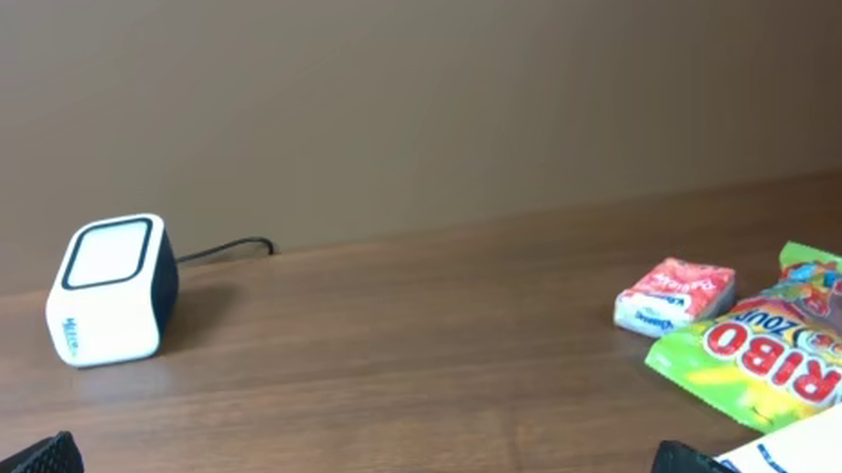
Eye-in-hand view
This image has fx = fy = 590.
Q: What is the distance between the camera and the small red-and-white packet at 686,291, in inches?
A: 16 inches.
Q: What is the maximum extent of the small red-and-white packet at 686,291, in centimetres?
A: 9 centimetres.
